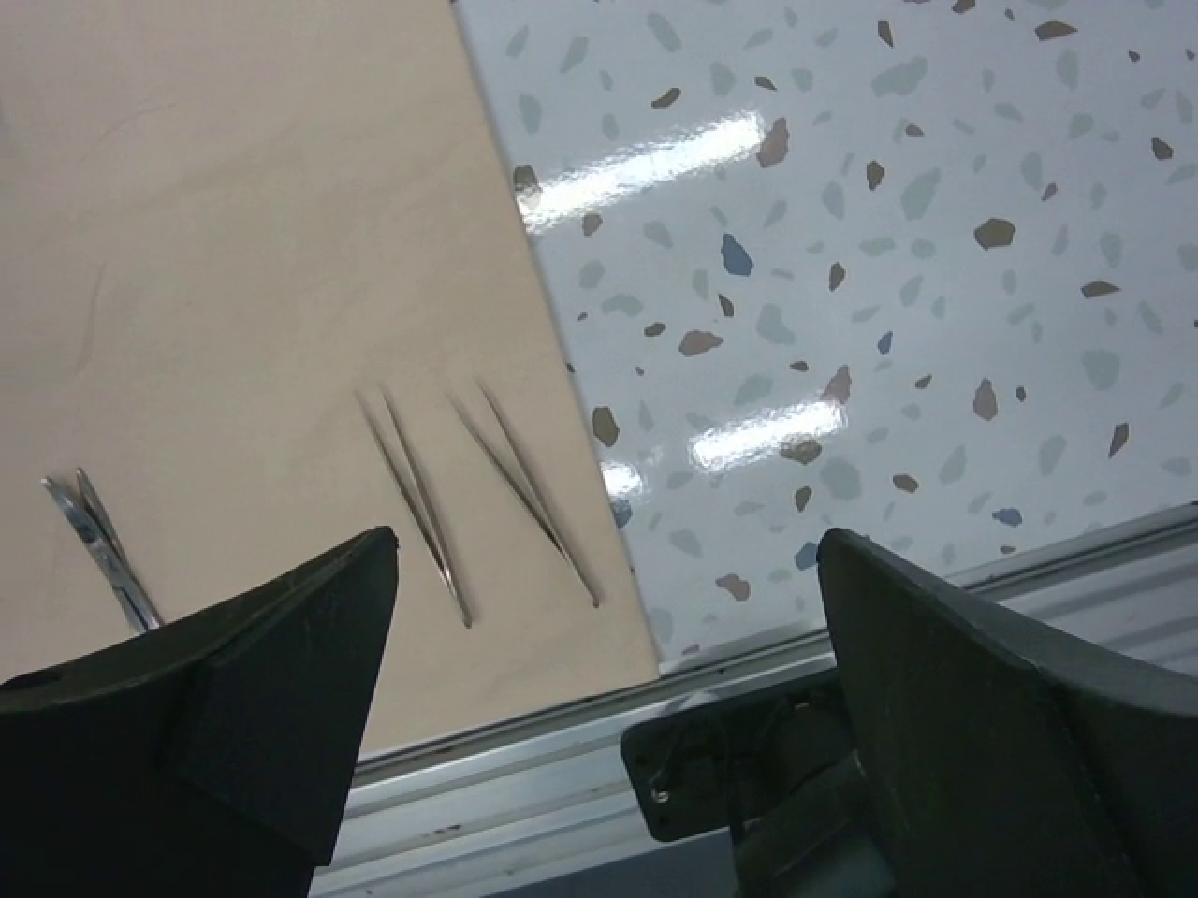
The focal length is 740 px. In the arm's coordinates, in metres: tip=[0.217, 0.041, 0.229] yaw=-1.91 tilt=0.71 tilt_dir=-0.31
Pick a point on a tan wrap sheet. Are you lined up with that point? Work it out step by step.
Tan wrap sheet: at (259, 219)
Going straight down, the gripper lands at: (623, 423)
Gap right in the picture ≈ -0.171 m
Gap up in the picture ≈ 0.097 m
Picture right, in the arm's axes = (cos(yaw), sin(yaw)) = (cos(-1.91), sin(-1.91)) = (-0.333, -0.943)
Picture up, in the arm's axes = (-sin(yaw), cos(yaw)) = (0.943, -0.333)
Move = gap right × picture right + gap up × picture up = -0.171 × (-0.333, -0.943) + 0.097 × (0.943, -0.333) = (0.148, 0.129) m
New position = tip + move = (0.217, 0.041) + (0.148, 0.129) = (0.365, 0.170) m
Length of the move = √(0.148² + 0.129²) = 0.196 m
Lined up (within 0.02 m)? 0.196 ≥ 0.02, so no
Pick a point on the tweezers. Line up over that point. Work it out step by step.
Tweezers: at (85, 513)
Going straight down, the gripper lands at: (623, 423)
Gap right in the picture ≈ -0.276 m
Gap up in the picture ≈ -0.048 m
Picture right, in the arm's axes = (cos(yaw), sin(yaw)) = (cos(-1.91), sin(-1.91)) = (-0.333, -0.943)
Picture up, in the arm's axes = (-sin(yaw), cos(yaw)) = (0.943, -0.333)
Move = gap right × picture right + gap up × picture up = -0.276 × (-0.333, -0.943) + (-0.048) × (0.943, -0.333) = (0.047, 0.276) m
New position = tip + move = (0.217, 0.041) + (0.047, 0.276) = (0.264, 0.317) m
Length of the move = √(0.047² + 0.276²) = 0.280 m
Lined up to begin with (within 0.02 m)? 0.280 ≥ 0.02, so no
